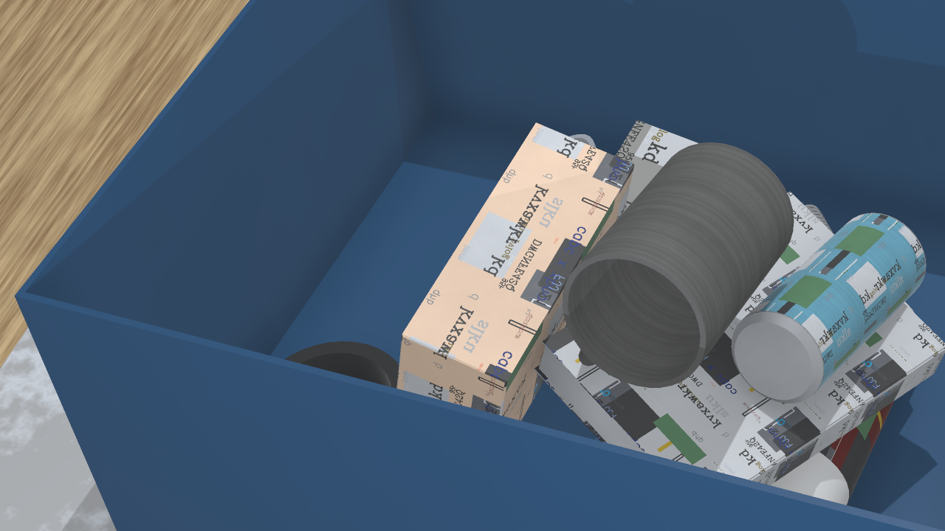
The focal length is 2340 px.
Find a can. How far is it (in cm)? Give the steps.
Position in the image: (828, 307)
Endpoints: (794, 272), (864, 341)
Apparent size = sqrt((864 - 794)**2 + (341 - 272)**2) = 98 px
Actual size ~ 5.1 cm
Distance from the camera = focal length * actual size / apparent size = 2340 * 5.1 / 98 = 121.8 cm
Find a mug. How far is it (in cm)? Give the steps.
Position in the image: (692, 241)
Endpoints: (599, 367), (756, 157)
Apparent size = sqrt((756 - 599)**2 + (367 - 157)**2) = 262 px
Actual size ~ 13.7 cm
Distance from the camera = focal length * actual size / apparent size = 2340 * 13.7 / 262 = 122.4 cm
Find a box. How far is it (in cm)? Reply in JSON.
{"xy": [512, 276], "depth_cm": 122.8}
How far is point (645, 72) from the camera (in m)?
1.47
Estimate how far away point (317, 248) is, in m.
1.48
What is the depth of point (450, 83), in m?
1.56
